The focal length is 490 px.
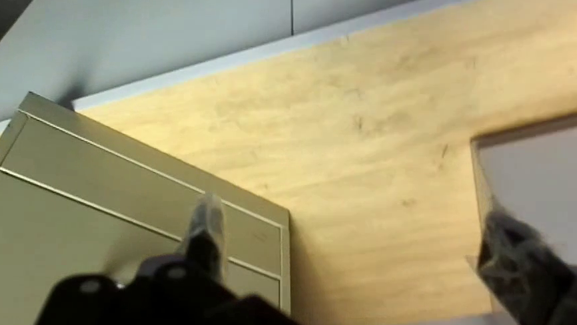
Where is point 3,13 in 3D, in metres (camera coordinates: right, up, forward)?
(-0.867, 0.455, 1.450)

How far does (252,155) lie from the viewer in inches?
25.16

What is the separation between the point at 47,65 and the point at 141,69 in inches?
9.80

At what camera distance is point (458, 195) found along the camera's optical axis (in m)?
0.689

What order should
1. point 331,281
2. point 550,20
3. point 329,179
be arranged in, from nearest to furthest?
point 550,20, point 329,179, point 331,281

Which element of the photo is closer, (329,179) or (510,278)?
(510,278)

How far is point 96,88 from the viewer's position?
66.1 cm

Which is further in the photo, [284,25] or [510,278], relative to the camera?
[284,25]

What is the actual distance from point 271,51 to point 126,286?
464mm

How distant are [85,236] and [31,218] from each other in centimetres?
5.8

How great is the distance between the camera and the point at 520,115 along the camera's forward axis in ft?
1.955

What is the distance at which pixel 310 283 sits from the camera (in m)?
0.830

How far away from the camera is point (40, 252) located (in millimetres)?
484

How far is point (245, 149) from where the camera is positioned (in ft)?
2.074

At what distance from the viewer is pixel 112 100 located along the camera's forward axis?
598 mm

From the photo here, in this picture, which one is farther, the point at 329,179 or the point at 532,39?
the point at 329,179

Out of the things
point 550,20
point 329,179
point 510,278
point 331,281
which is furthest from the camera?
point 331,281

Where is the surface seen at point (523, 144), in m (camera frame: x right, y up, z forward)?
(0.277, 0.021, 0.605)

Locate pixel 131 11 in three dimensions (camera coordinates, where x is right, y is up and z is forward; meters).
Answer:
(-0.266, 0.256, 0.822)

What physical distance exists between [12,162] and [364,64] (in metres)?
0.405

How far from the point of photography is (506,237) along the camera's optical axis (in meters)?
0.151

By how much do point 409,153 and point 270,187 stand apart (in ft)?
0.620

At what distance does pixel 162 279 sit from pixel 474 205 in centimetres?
66.0
